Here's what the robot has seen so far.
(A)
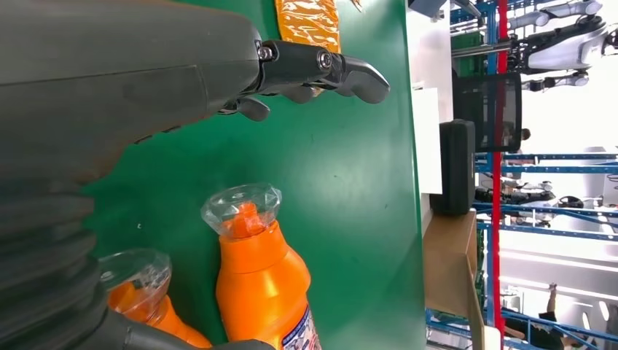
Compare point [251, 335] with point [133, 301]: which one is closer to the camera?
point [133, 301]
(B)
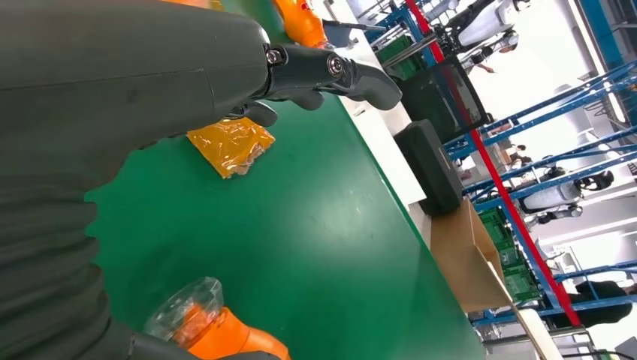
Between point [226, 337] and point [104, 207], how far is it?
14.3 centimetres
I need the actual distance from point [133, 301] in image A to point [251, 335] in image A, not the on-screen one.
10.9 centimetres
